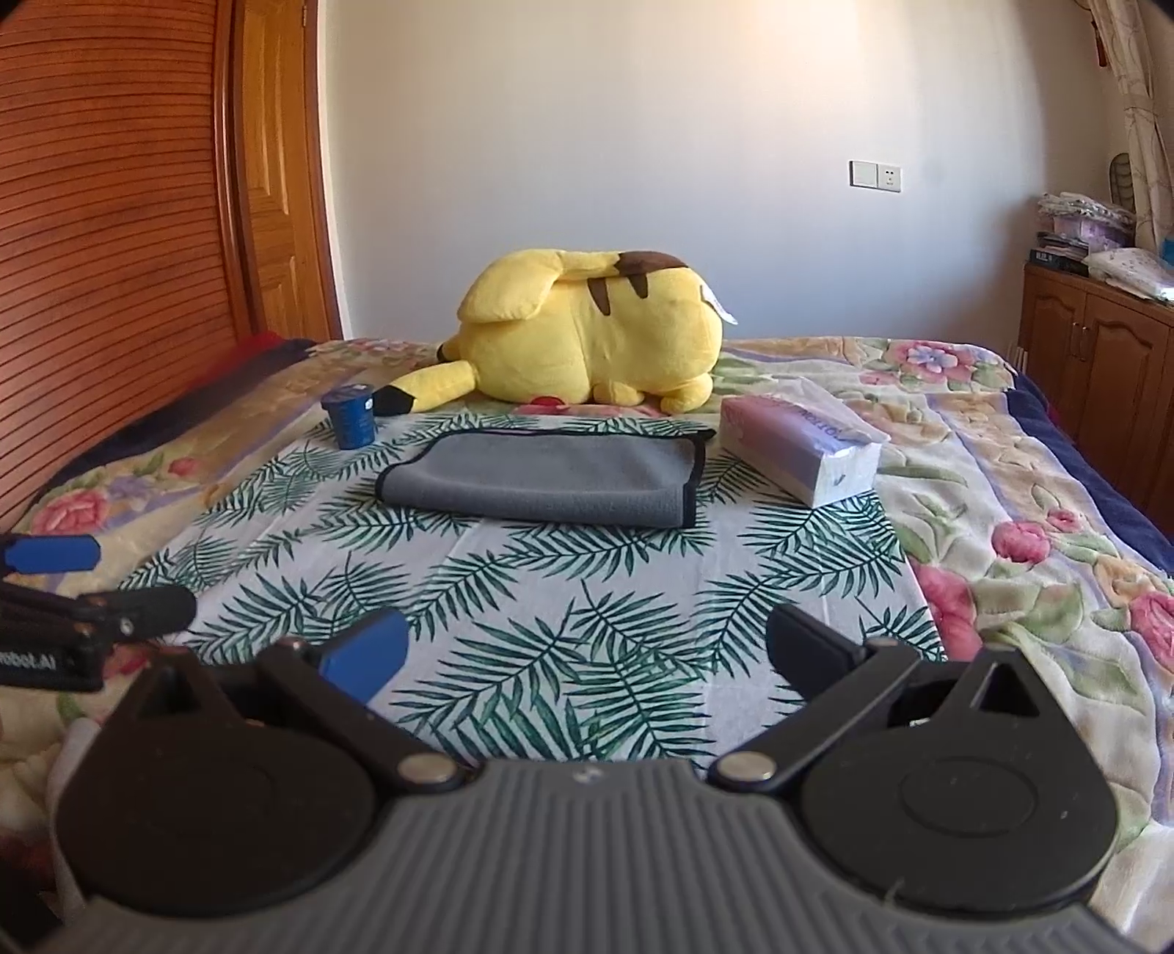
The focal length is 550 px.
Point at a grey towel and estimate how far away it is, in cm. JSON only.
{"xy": [511, 475], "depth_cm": 51.1}
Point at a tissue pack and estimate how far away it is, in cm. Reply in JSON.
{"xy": [797, 435], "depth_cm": 45.8}
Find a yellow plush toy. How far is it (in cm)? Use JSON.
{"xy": [569, 326], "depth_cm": 72.4}
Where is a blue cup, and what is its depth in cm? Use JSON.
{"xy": [348, 405], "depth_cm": 58.5}
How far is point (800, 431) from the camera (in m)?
0.460
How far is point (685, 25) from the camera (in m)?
1.218
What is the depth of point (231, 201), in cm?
78.1
